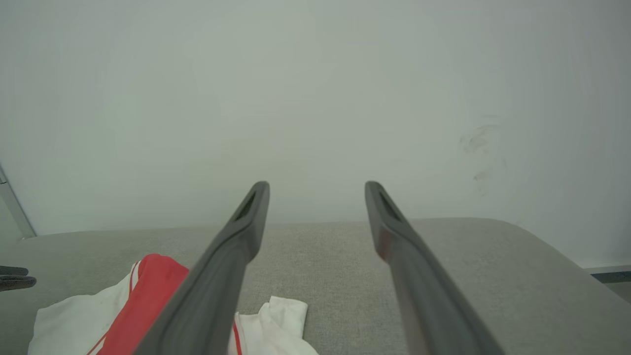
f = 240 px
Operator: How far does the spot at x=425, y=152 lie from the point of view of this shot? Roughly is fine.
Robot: 0.58 metres
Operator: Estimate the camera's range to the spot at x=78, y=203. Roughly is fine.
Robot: 0.70 metres
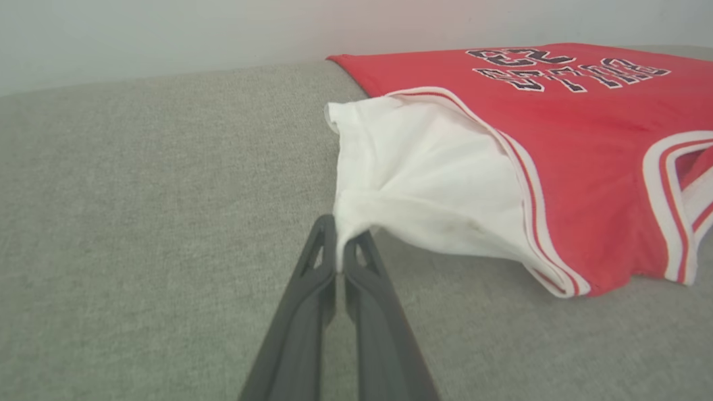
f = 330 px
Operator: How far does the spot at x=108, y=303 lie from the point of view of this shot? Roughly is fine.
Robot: 0.14 metres
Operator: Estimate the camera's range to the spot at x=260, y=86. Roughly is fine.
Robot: 0.28 metres
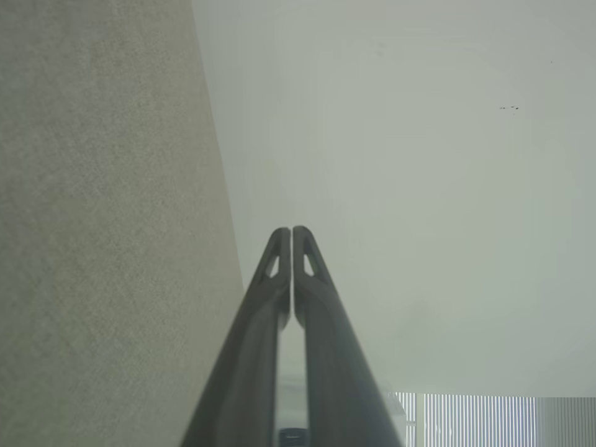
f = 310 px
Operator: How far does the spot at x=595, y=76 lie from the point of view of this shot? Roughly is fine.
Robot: 0.49 metres
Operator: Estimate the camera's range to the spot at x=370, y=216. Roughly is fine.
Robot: 0.70 metres
